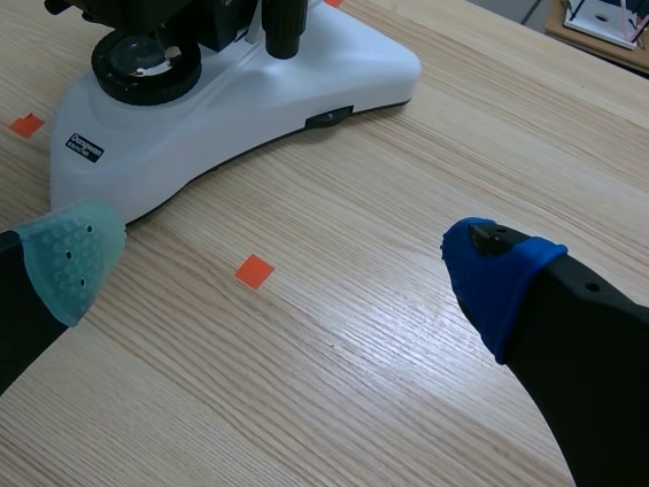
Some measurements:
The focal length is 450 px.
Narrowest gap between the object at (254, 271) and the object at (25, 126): 19.6 cm
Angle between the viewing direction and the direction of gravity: 28 degrees
